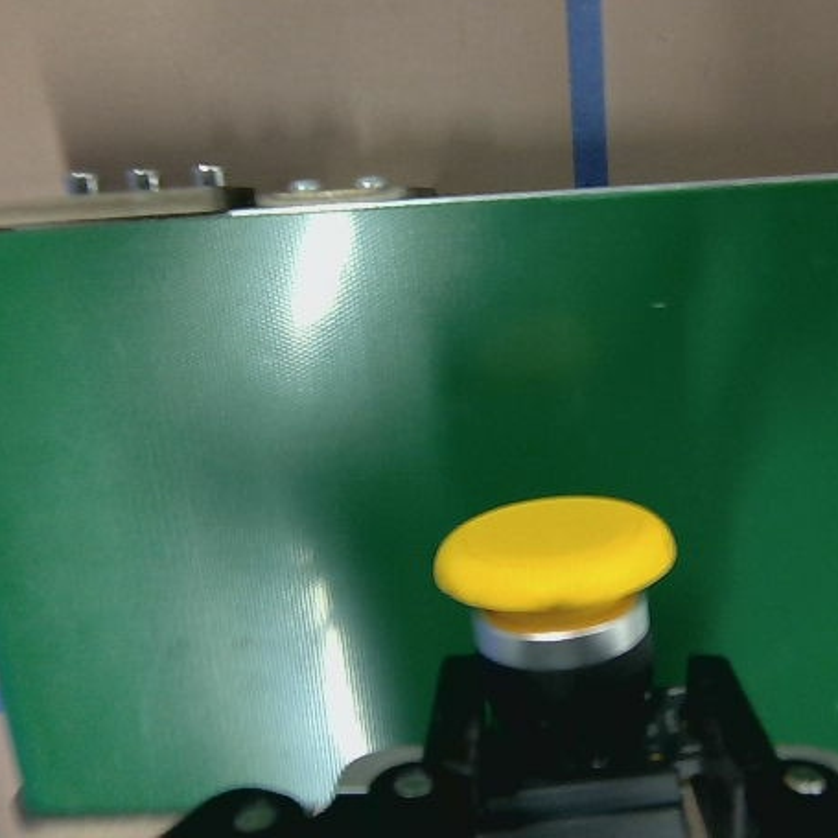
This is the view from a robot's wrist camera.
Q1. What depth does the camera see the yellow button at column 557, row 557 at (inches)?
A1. roughly 5.8 inches

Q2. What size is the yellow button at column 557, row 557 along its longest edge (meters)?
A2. roughly 0.043 meters

